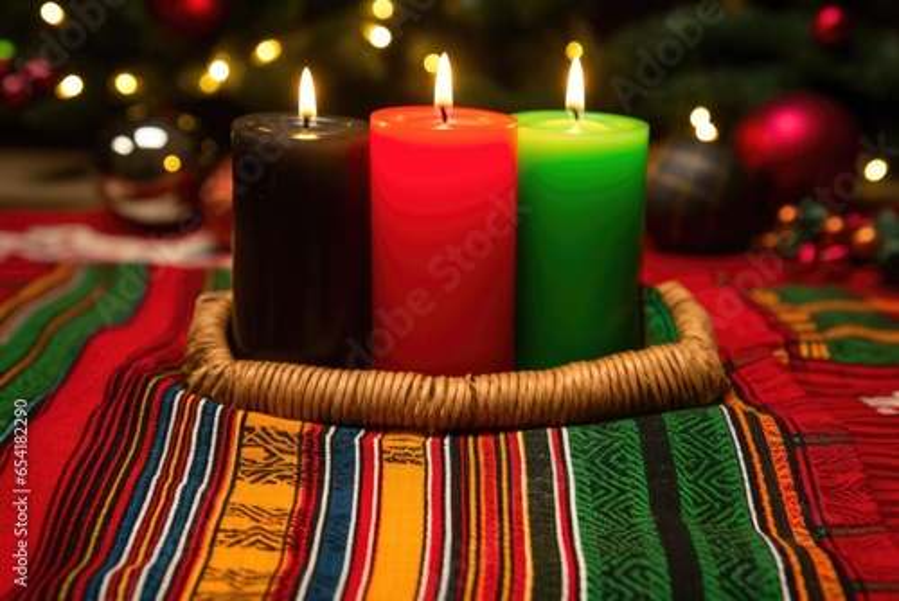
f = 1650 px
<question>So how far away from us is the green candle seen at (x=579, y=234) in this picture? Give it in mm. Reply in plain English.</question>
<answer>It's 844 mm away.</answer>
<question>At what distance from the camera does the red candle seen at (x=443, y=238) appear? Give it in mm. Reply in plain English.</question>
<answer>Somewhere near 827 mm.</answer>
<question>Does the gap between the lens and the woven basket exceed 500 mm?</question>
<answer>yes</answer>
